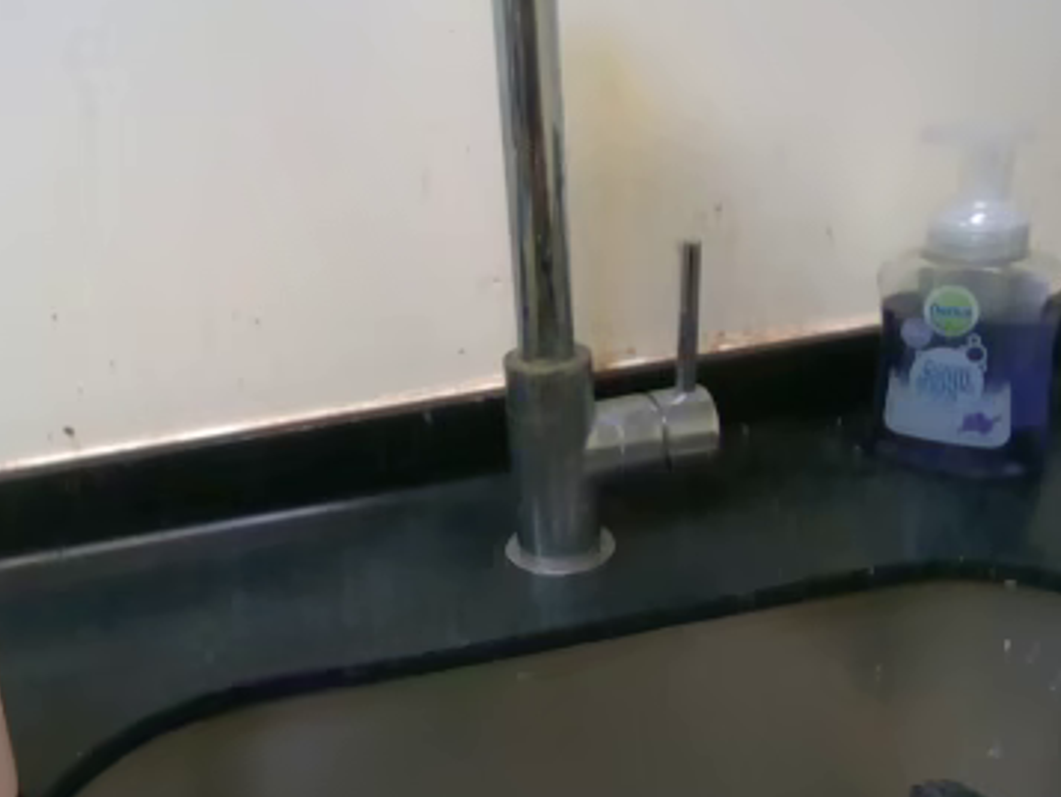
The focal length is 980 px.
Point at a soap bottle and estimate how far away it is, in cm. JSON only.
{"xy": [973, 292], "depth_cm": 45.6}
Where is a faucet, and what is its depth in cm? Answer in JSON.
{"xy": [583, 441], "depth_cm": 42.4}
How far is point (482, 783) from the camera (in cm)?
42.9
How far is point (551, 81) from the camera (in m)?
0.374
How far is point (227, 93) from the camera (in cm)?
45.2
